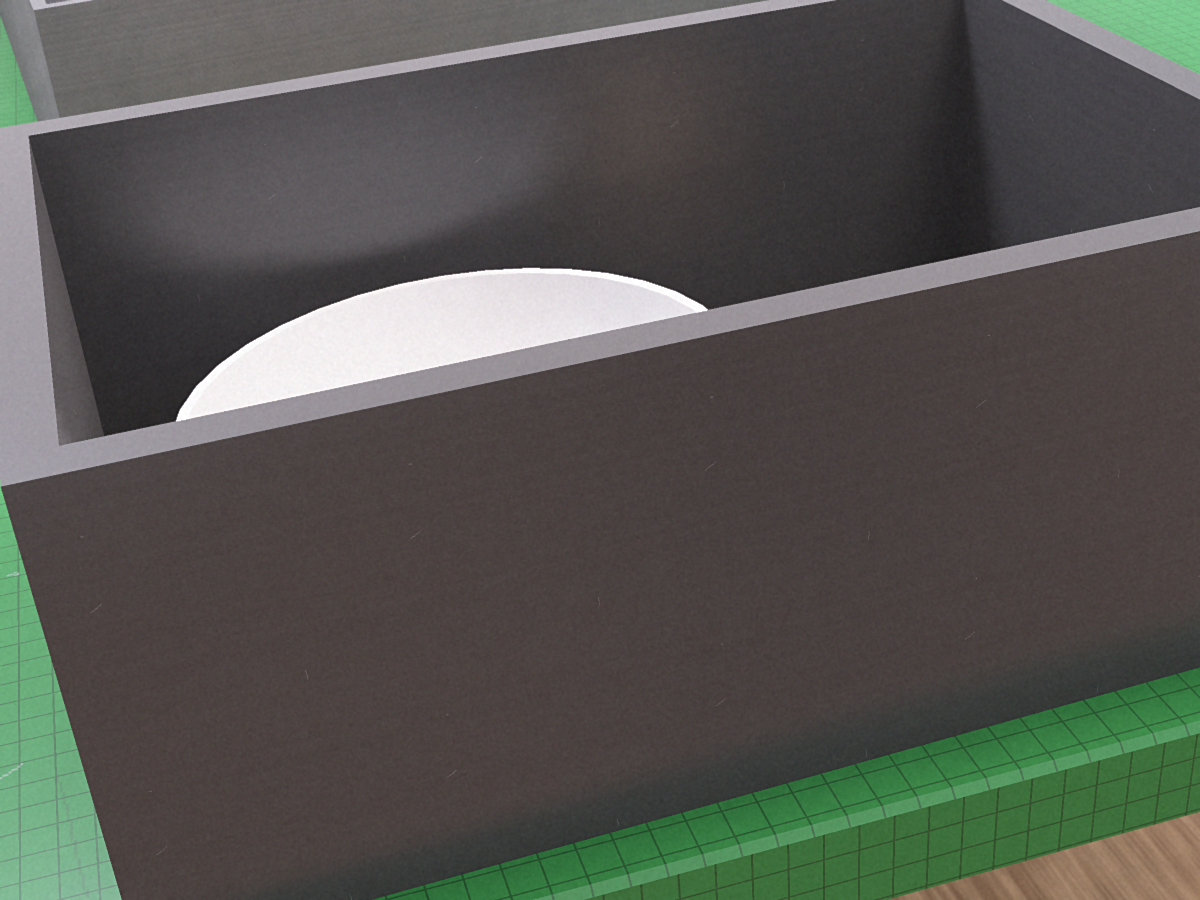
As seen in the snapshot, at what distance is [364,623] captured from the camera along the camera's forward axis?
340mm

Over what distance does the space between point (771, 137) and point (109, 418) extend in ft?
0.716

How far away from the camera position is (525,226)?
52.0 centimetres

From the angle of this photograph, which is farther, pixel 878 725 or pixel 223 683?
pixel 878 725

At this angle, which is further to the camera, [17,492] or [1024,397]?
[1024,397]

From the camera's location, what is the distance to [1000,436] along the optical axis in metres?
0.368

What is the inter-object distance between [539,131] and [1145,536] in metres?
0.215

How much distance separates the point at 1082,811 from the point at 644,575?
13.2 cm

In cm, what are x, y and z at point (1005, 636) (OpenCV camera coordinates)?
(9.4, 4.3, 39.8)

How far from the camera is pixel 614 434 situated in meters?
0.337

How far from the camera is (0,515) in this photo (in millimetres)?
525

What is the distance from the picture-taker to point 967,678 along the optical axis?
0.400 meters

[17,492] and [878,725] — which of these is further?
[878,725]

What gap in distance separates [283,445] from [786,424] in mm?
102

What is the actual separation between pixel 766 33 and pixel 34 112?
47.4 cm

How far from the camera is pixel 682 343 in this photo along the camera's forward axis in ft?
1.090

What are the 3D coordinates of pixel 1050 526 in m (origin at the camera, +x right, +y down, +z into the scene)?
(0.101, 0.017, 0.385)

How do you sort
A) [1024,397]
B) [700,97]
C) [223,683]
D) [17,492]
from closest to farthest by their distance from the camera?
[17,492]
[223,683]
[1024,397]
[700,97]

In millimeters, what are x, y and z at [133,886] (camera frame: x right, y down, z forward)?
(-96, 90, 353)

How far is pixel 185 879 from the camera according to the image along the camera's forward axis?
0.357m

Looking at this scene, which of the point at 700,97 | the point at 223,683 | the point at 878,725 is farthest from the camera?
the point at 700,97

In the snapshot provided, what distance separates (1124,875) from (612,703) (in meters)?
1.068

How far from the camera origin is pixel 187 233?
1.602ft
